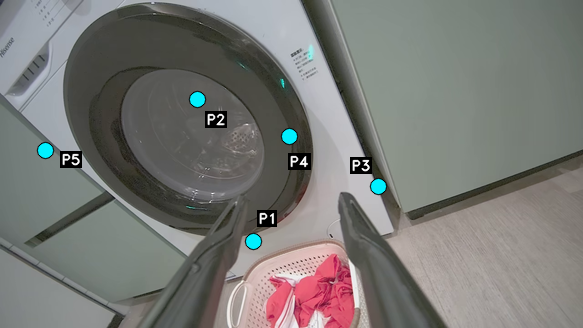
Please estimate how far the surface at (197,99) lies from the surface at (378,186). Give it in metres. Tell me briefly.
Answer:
Estimated: 0.513 m.
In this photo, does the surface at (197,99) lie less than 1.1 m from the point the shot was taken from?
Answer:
yes
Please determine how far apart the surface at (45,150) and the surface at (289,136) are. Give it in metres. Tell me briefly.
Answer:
~0.568 m
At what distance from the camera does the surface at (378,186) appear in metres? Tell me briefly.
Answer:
That's 0.629 m.
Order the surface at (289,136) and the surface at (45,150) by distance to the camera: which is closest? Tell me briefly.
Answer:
The surface at (289,136).
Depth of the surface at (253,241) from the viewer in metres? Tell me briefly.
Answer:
Depth: 0.646 m.
